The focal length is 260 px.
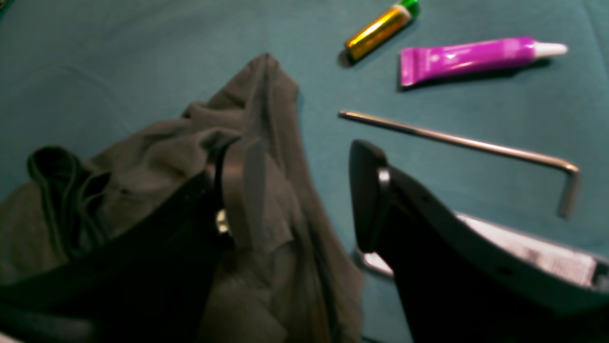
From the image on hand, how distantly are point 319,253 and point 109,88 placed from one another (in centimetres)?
25.5

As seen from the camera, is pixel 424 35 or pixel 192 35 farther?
pixel 192 35

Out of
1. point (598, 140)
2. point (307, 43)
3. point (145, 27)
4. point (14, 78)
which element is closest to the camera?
point (598, 140)

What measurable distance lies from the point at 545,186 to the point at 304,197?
0.142m

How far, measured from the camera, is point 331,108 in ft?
0.611

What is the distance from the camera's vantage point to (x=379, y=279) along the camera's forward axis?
0.173 metres

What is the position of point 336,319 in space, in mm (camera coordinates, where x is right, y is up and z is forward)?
(20, -95, 168)

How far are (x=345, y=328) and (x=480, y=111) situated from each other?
0.528 feet

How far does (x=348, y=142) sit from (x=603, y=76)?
0.145 meters

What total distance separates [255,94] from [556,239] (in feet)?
0.666

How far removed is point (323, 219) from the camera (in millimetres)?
177

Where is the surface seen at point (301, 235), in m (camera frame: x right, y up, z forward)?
(-0.002, -0.042, 0.172)

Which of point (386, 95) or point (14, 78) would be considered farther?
point (14, 78)

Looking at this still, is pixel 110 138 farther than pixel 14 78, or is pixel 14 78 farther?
pixel 14 78

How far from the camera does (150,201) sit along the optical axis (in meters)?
0.180

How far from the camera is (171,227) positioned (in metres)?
0.067

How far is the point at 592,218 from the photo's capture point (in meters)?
0.141

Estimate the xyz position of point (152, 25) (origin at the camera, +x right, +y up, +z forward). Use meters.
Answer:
(-0.142, 0.135, 0.239)

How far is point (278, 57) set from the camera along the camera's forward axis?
20.0cm

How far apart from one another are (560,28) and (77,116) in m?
0.400

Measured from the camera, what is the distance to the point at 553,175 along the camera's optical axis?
0.147 metres

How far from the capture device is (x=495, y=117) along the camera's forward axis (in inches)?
6.16

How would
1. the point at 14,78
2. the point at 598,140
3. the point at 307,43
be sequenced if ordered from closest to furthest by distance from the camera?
the point at 598,140, the point at 307,43, the point at 14,78
